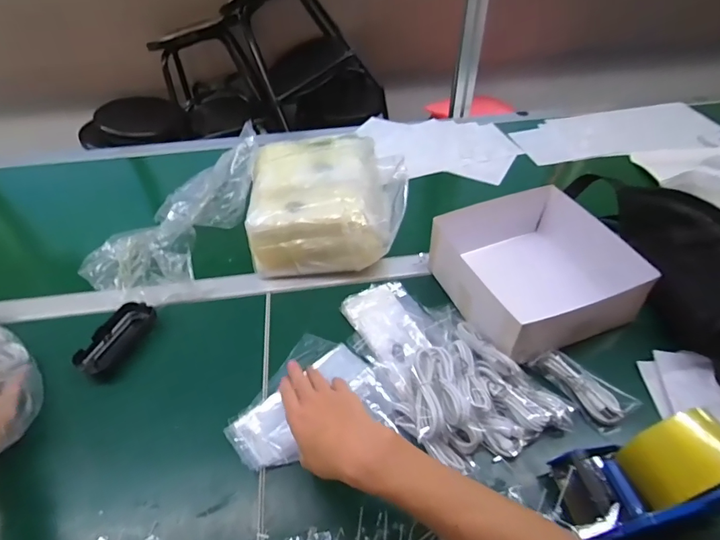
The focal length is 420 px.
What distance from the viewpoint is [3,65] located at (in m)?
1.92

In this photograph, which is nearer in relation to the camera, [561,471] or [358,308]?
[561,471]

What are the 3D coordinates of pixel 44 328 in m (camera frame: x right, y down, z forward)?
(-0.437, 0.081, 0.589)

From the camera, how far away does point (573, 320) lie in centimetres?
52.1

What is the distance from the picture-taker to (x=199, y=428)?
0.66 metres

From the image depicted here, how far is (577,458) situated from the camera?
0.41 meters

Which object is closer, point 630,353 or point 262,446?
point 262,446

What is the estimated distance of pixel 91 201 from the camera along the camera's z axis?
7.842 feet

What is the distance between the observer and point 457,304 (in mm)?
590

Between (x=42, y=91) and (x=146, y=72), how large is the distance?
48.8 centimetres

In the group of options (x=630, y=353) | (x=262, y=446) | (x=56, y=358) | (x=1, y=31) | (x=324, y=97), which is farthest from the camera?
(x=1, y=31)

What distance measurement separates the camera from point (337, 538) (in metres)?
0.41

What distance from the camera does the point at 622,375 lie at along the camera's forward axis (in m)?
0.52

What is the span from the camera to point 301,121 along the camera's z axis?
5.334ft

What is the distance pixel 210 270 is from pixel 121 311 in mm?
144

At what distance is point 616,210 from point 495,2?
2.19 metres

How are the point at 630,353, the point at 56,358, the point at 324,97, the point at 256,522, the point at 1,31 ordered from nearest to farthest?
1. the point at 256,522
2. the point at 630,353
3. the point at 56,358
4. the point at 324,97
5. the point at 1,31

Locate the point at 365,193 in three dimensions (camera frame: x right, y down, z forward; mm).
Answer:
(8, -110, 611)

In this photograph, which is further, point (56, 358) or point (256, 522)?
point (56, 358)

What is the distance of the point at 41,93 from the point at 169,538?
2.39 metres

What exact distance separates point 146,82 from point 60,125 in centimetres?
50.0

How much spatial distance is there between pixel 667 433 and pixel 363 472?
27.8 centimetres

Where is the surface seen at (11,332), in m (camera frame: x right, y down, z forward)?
(-0.463, 0.082, 0.564)
